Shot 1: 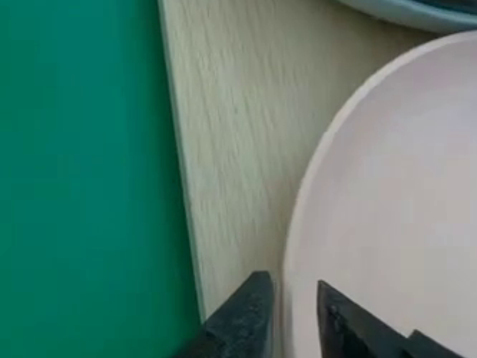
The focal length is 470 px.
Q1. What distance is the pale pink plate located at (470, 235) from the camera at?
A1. approx. 0.160 m

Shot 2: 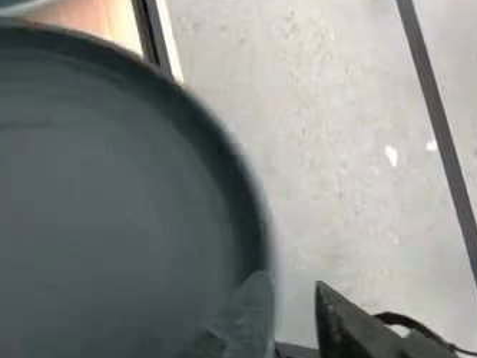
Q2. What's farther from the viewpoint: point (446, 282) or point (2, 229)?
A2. point (446, 282)

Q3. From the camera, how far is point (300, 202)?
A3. approx. 1.240 m

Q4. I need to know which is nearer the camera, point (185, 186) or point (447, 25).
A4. point (185, 186)

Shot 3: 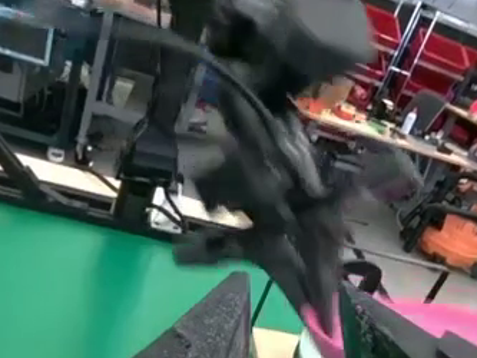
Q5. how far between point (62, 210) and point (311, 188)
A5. approx. 0.469 m

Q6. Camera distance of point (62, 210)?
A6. approx. 0.658 m

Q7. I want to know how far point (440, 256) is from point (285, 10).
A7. approx. 2.962 m

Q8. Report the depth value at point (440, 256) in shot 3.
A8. approx. 2.902 m

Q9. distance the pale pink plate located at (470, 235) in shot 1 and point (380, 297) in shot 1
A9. approx. 0.046 m

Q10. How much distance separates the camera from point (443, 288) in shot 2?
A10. approx. 1.352 m

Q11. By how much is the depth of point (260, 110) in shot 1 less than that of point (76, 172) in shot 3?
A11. 0.630 m

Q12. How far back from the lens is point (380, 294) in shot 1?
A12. approx. 0.141 m

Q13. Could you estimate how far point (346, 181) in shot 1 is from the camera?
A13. approx. 0.150 m

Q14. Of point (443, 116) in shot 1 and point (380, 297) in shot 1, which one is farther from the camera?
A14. point (443, 116) in shot 1

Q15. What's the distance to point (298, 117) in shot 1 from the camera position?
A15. approx. 0.162 m

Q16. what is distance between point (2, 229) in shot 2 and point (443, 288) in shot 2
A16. approx. 1.388 m

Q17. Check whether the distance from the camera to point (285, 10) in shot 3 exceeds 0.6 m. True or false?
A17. false

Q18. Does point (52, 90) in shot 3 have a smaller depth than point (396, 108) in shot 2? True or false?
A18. false

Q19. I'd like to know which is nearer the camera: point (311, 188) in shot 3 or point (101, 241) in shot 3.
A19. point (311, 188) in shot 3

